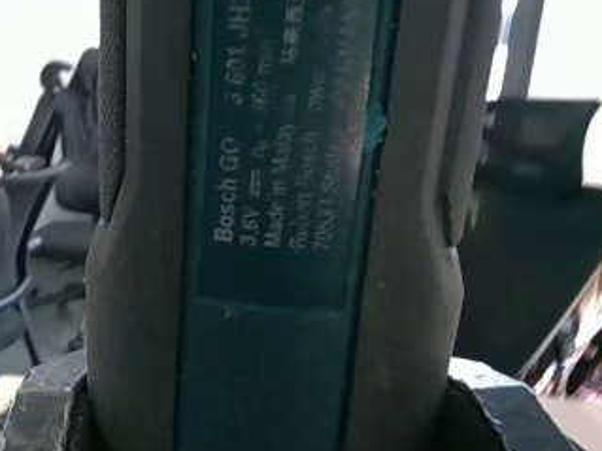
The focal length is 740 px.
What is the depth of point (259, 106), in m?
0.059
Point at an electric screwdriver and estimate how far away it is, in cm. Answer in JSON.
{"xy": [293, 78], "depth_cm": 5.9}
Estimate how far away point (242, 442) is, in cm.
6.8
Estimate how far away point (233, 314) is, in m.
0.064
